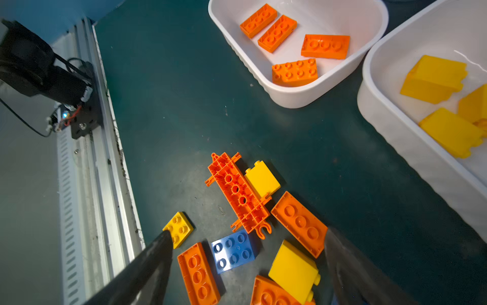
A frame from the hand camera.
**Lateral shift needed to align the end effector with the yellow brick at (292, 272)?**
right: 4.9 cm

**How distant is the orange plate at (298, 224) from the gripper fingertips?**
12.8 cm

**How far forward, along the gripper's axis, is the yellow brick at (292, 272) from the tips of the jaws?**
3.4 cm

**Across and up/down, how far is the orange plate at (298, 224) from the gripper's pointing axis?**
right: 6.5 cm; down: 8.2 cm

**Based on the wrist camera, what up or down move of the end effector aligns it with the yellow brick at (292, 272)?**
down: 9.7 cm

